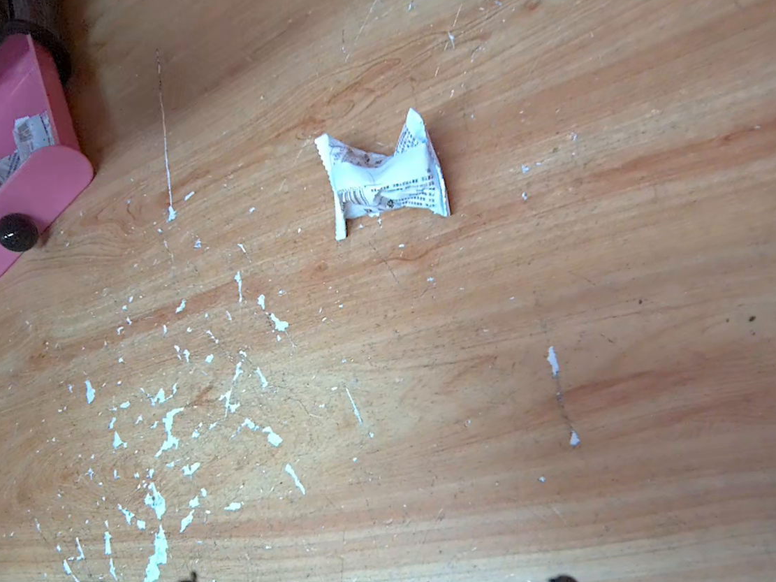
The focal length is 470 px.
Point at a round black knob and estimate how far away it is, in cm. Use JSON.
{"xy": [17, 233], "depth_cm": 40.7}
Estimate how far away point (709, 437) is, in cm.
18.5
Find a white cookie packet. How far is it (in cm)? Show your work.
Location: (381, 183)
Edges: (331, 184), (437, 161)
Size in pixels = √((437 − 331)² + (184 − 161)²) = 108 px
Physical size ≈ 5.8 cm
Depth = focal length × physical size / size in pixels = 470 × 5.8 / 108 = 25.2 cm
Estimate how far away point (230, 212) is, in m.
0.33
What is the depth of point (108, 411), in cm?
33.7
